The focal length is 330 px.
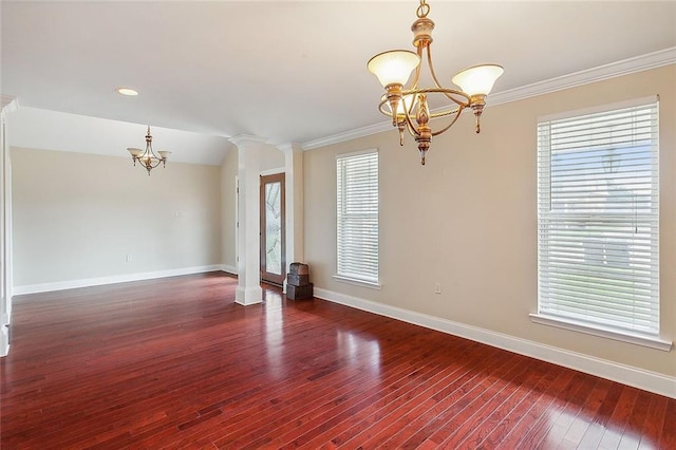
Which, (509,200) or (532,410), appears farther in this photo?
(509,200)

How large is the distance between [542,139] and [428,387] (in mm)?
2402

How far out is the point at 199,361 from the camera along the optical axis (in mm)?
3096

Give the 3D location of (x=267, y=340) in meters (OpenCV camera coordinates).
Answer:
(-0.76, 1.25, 3.61)

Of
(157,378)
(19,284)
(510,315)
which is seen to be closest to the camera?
(157,378)

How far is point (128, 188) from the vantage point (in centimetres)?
682

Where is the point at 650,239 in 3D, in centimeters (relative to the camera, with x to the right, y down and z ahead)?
(239, 11, 256)

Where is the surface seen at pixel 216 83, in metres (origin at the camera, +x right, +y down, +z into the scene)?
(-1.09, -1.26, 2.99)

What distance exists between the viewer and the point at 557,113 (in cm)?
297

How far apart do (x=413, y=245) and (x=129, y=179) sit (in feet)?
19.6

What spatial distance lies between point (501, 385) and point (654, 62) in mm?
2710

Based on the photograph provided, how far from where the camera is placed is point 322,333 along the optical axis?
3820 mm

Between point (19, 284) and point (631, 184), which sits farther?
point (19, 284)

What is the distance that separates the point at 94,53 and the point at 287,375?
286 centimetres

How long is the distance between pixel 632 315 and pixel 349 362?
2327 mm

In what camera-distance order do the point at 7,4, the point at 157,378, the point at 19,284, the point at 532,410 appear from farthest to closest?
the point at 19,284, the point at 157,378, the point at 532,410, the point at 7,4

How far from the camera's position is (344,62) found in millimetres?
2586

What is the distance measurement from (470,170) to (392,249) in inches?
55.5

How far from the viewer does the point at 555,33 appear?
2193 mm

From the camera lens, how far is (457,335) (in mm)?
3689

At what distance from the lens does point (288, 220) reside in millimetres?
5742

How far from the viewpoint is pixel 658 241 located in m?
2.52

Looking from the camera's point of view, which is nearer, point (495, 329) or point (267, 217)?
point (495, 329)
